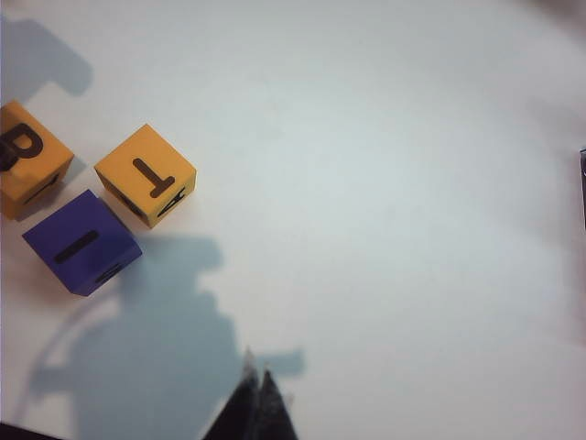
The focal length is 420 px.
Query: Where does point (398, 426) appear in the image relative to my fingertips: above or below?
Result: below
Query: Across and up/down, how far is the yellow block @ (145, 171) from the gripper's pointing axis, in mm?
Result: left: 107 millimetres / down: 48 millimetres
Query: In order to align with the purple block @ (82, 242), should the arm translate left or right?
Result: left
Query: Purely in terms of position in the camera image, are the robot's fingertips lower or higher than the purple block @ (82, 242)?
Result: lower
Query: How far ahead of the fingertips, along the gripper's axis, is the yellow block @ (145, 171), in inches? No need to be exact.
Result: 8 inches
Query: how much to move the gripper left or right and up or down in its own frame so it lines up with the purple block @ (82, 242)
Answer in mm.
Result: left: 139 millimetres / down: 79 millimetres
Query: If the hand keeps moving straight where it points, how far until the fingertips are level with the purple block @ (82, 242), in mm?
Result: 166 millimetres
